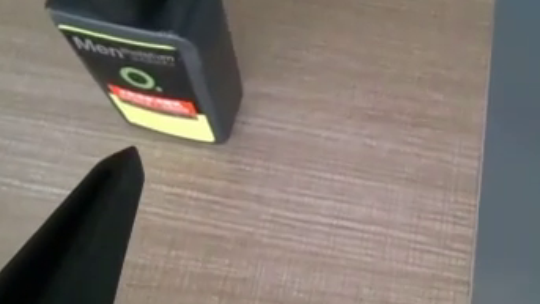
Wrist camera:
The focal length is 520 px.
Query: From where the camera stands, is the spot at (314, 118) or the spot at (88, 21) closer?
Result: The spot at (88, 21).
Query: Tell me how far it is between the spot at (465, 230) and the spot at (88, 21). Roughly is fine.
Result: Around 21 centimetres.
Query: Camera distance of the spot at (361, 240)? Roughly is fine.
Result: Around 27 centimetres.
